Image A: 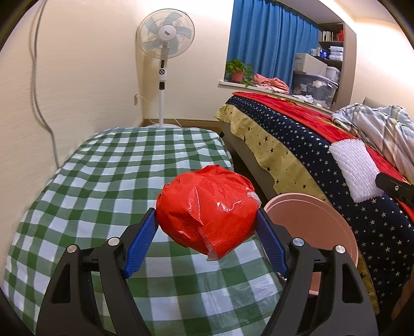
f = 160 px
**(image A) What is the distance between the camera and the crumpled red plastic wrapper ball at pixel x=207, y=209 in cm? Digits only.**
9.8

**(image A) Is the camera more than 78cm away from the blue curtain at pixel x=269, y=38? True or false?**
true

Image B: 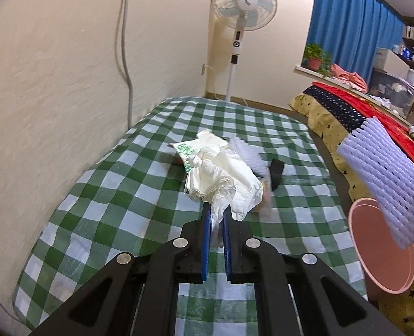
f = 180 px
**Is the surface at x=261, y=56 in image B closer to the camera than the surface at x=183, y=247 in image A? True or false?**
false

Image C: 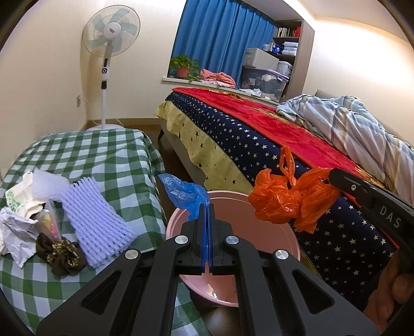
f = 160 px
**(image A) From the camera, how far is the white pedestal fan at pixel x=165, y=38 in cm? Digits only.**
82.6

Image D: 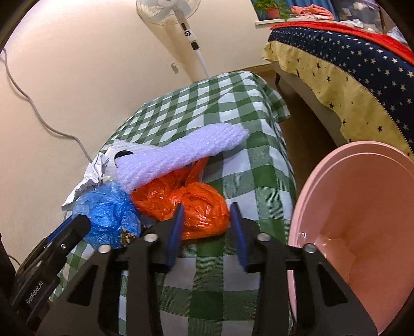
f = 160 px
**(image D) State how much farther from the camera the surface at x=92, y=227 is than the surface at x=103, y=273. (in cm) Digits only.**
6.9

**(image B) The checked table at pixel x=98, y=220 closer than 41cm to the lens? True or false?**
true

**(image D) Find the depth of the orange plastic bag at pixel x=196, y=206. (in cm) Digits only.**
13.3

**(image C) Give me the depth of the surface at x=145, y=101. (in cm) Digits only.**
136.0

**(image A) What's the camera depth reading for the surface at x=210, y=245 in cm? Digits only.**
9.1

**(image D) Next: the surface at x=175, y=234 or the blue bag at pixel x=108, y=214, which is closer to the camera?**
surface at x=175, y=234

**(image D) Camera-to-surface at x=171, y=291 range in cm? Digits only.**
10.8

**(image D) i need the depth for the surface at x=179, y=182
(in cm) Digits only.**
16.2

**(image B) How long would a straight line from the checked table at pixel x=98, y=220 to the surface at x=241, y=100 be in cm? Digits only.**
151.4

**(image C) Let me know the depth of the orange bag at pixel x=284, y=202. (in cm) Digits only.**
15.6

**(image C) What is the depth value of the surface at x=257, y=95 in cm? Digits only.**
196.5

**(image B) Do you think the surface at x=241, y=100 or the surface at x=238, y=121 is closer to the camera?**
surface at x=238, y=121

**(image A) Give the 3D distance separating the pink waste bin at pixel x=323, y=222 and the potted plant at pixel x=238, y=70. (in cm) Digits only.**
172.7

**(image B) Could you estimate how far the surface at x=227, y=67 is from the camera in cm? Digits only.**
137.5

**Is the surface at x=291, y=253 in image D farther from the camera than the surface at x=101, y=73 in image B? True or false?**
false

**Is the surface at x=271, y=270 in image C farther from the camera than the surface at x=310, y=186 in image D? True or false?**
false

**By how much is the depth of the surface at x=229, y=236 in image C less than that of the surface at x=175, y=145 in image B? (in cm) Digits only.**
20.0

